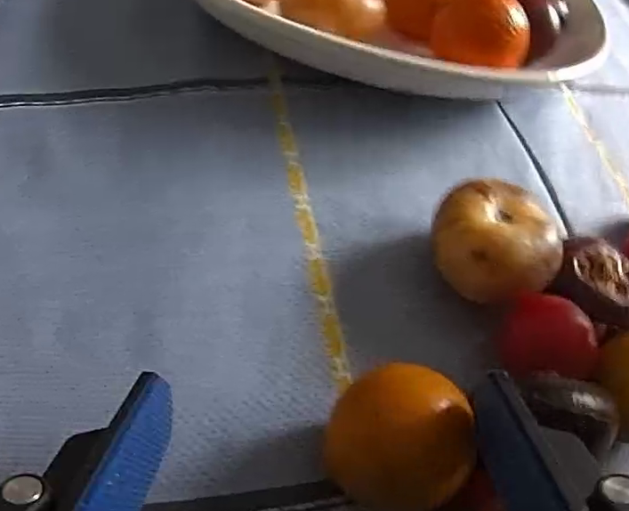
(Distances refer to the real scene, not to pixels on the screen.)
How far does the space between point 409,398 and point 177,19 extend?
0.215 metres

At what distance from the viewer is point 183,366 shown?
15.1 centimetres

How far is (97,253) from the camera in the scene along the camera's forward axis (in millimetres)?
167

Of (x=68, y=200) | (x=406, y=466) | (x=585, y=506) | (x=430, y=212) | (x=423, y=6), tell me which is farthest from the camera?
(x=423, y=6)

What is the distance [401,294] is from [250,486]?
78 mm

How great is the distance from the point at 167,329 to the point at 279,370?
0.035 meters

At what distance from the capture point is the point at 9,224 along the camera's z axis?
0.167 m

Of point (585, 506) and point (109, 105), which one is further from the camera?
point (109, 105)

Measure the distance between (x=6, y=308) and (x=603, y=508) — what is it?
0.163 meters

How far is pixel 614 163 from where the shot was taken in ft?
0.785

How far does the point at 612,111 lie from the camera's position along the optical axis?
26.8 cm

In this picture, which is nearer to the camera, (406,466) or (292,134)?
(406,466)

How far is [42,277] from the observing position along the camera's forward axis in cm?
15.8

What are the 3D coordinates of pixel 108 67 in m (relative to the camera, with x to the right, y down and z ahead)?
(-0.092, -0.083, 0.220)

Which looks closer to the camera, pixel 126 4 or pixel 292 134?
pixel 292 134

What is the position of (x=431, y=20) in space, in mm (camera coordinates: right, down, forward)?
(54, -109, 233)

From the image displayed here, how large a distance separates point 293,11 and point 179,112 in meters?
0.062

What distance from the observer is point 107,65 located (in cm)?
22.1

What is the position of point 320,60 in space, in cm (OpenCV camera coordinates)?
(0.2, -7.6, 20.4)

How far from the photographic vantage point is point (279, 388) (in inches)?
5.96

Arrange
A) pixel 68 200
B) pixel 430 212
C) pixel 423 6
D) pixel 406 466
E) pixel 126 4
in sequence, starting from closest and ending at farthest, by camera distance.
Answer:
pixel 406 466, pixel 68 200, pixel 430 212, pixel 423 6, pixel 126 4

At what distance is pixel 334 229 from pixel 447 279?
0.042m

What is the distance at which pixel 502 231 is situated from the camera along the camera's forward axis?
159 mm
